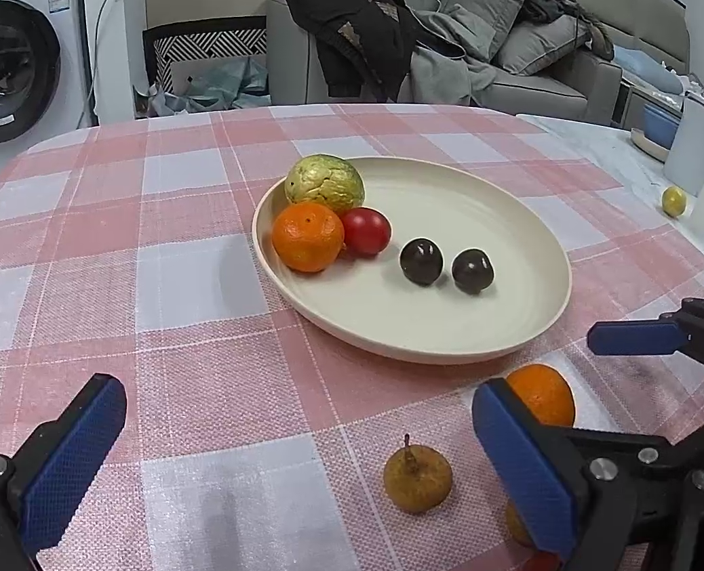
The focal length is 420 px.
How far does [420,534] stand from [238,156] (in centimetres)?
38.5

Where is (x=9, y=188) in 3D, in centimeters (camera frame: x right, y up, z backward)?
(-36.4, 10.0, -32.6)

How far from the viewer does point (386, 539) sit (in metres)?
0.159

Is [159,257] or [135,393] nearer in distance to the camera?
[135,393]

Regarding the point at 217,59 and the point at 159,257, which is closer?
the point at 159,257

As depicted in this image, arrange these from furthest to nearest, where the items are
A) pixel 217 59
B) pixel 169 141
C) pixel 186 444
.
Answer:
pixel 217 59 → pixel 169 141 → pixel 186 444

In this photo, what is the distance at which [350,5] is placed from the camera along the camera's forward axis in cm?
111.8

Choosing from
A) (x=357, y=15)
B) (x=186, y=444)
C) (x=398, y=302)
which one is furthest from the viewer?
(x=357, y=15)

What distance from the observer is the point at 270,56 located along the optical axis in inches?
67.11

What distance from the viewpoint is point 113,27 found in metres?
1.091

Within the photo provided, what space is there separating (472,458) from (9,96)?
1.712 metres

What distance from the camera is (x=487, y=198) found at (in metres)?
0.355

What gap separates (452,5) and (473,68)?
20.86 inches

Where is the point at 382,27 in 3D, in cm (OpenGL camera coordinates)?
(11.8, 81.2, -114.2)

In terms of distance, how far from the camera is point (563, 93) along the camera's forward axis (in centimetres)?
153.0

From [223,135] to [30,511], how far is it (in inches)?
18.59

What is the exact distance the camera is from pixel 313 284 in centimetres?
27.3

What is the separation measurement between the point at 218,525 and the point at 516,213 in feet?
1.034

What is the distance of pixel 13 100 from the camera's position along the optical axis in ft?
3.365

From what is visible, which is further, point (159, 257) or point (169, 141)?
point (169, 141)

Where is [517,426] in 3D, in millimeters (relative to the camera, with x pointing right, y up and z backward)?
(40, -33, -89)

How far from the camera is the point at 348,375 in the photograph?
22.6cm
